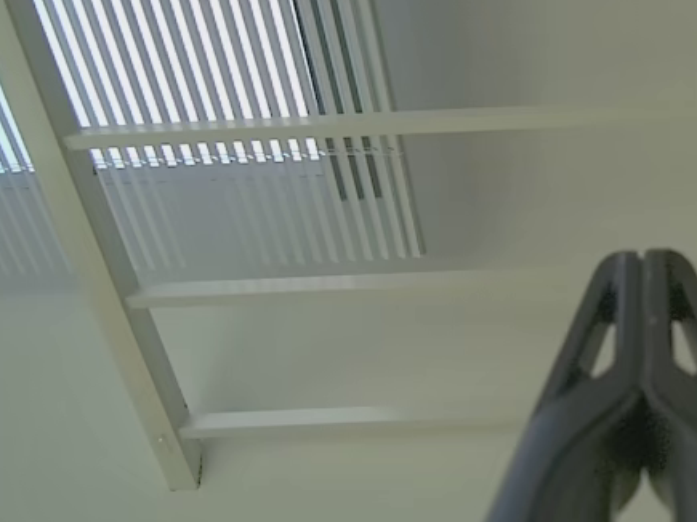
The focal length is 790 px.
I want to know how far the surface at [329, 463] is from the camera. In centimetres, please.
107.7 cm.
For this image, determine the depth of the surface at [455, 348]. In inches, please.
41.6 in.
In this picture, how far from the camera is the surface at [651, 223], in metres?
1.013 m.
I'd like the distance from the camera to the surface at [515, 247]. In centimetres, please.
109.3 cm.
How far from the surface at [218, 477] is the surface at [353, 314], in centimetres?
26.0 cm.
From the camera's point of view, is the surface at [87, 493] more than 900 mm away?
Yes.
